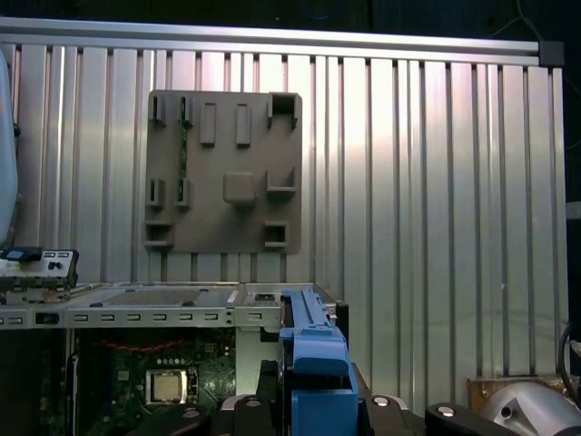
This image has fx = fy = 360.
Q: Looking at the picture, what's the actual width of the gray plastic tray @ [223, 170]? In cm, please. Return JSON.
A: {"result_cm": 20.3}
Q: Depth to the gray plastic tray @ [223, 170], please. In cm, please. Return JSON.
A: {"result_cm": 47.6}
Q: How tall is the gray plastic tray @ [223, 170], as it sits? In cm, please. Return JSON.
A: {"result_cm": 14.5}
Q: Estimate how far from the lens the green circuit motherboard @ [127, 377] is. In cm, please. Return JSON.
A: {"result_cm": 44.7}
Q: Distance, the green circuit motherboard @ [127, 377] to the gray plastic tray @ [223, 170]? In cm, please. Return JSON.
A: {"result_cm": 29.0}
